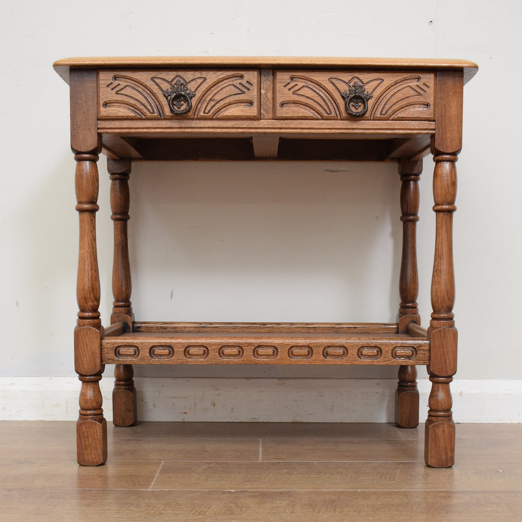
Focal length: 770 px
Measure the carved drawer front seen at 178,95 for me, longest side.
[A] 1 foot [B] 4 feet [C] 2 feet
[A]
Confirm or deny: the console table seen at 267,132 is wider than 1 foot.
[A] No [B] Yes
[B]
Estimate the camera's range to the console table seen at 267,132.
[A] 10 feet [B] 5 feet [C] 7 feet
[B]
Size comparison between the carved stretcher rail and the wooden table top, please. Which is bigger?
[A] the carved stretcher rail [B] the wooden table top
[B]
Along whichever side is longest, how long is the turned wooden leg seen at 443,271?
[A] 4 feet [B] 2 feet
[B]
